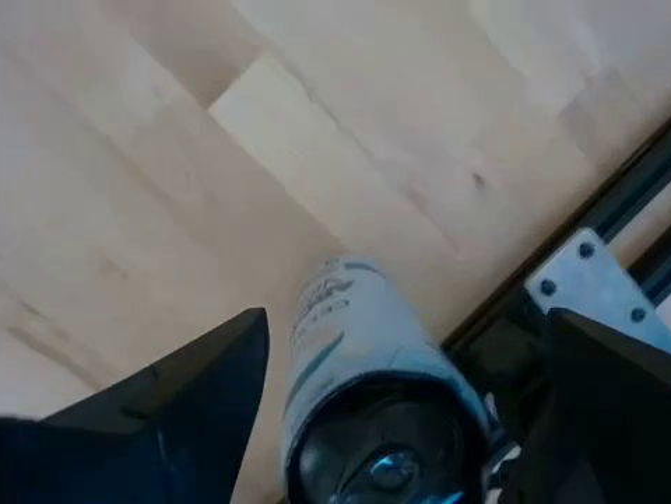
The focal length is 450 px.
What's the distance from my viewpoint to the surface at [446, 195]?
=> It's 25.7 centimeters away.
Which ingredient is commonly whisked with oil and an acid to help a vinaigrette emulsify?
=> Mustard
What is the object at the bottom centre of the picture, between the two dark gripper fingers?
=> A pale can-like container with a dark end
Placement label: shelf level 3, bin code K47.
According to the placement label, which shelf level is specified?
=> The label specifies shelf level 3.
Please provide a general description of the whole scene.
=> A pale cylindrical container with a dark end lies between two dark gripper fingers above a light wooden surface. On the right, black rails run diagonally, with a silver bolted plate attached to them.
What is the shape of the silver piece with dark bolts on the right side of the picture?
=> It is a flat plate with straight edges.
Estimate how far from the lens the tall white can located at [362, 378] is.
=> I'd say 12.8 centimeters.
